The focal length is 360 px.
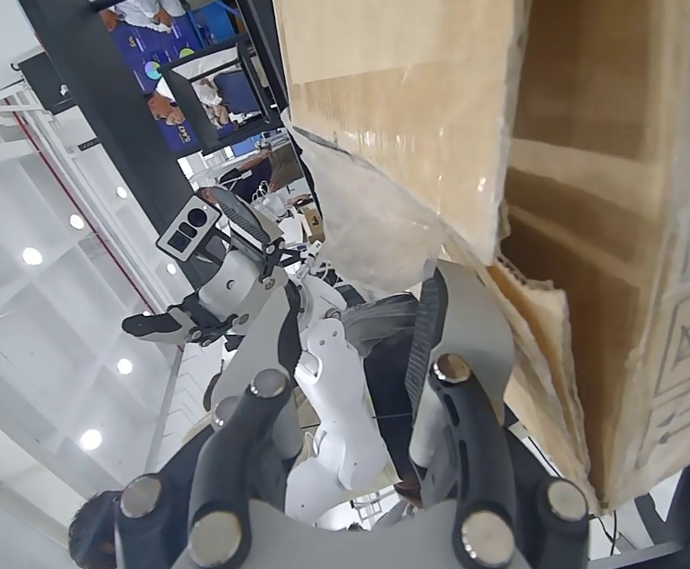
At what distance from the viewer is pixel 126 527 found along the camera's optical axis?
0.065 metres

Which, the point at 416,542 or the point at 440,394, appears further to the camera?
the point at 440,394

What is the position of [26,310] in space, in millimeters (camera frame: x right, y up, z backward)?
(-3237, -280, -3761)

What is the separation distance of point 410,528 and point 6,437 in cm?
407.9

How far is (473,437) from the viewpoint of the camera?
0.070 meters

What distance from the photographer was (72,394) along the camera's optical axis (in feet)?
12.691

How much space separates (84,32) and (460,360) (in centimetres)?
90.5

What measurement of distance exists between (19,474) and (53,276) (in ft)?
7.003

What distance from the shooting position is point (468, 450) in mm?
68

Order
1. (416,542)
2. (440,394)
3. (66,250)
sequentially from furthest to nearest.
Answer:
1. (66,250)
2. (440,394)
3. (416,542)

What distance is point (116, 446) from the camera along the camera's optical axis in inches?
160.76

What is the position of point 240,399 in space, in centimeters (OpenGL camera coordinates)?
(-2.4, -2.7, -8.5)

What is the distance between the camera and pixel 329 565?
5.5 centimetres

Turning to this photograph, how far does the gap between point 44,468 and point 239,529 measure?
415.0 centimetres

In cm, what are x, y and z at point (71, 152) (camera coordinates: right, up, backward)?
(-338.0, 160.6, -449.6)

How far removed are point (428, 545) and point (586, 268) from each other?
70mm

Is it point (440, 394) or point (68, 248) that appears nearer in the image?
point (440, 394)

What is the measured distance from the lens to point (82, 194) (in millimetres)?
4618

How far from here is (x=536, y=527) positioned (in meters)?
0.062

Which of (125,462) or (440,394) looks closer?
(440,394)

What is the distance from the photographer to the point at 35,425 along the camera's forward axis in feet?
11.111

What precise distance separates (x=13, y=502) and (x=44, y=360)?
131.9 cm

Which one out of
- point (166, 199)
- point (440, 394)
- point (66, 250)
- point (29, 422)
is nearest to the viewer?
point (440, 394)
